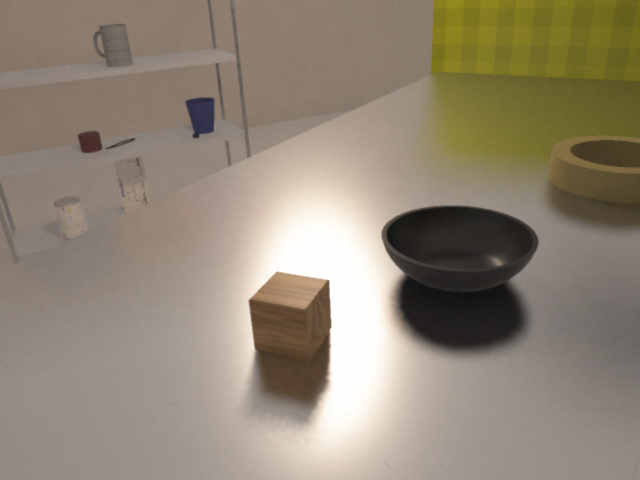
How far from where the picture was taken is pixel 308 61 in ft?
12.24

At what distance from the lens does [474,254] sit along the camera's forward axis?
1.193 feet

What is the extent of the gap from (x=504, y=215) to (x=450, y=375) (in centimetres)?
13.6

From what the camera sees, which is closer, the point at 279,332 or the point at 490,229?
the point at 279,332

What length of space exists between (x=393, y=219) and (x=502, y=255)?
0.235 ft

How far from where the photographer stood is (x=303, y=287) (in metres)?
0.28

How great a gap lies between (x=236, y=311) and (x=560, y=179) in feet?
0.99

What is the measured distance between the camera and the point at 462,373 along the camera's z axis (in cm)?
26.6

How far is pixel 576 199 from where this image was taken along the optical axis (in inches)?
17.58

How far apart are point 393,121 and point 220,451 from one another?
537 mm

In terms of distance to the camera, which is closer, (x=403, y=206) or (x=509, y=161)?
(x=403, y=206)

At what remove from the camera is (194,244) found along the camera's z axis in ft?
1.34

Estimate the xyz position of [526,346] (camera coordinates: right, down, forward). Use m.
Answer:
(0.104, 0.053, 0.282)

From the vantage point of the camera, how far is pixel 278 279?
293 millimetres

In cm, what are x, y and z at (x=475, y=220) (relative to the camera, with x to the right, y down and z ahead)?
(10.3, -1.3, 37.3)

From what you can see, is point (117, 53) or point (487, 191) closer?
point (487, 191)

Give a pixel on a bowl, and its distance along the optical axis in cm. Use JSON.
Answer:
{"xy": [459, 246], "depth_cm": 37.1}

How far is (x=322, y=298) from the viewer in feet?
0.93
